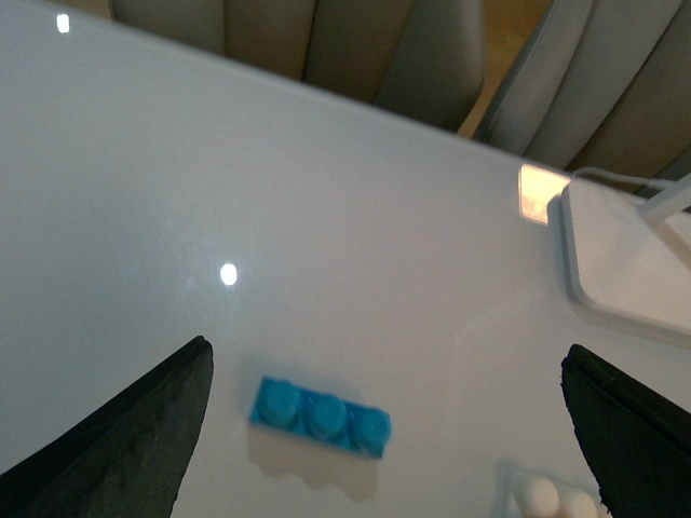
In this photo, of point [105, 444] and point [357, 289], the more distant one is point [357, 289].
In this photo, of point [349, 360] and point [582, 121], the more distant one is point [582, 121].
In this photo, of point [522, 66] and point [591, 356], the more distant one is point [522, 66].
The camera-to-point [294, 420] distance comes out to 33.3cm.
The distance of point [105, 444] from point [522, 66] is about 73.3cm.
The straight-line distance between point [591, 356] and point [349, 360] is 34.6cm.
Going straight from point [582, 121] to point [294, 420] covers 63.9cm.
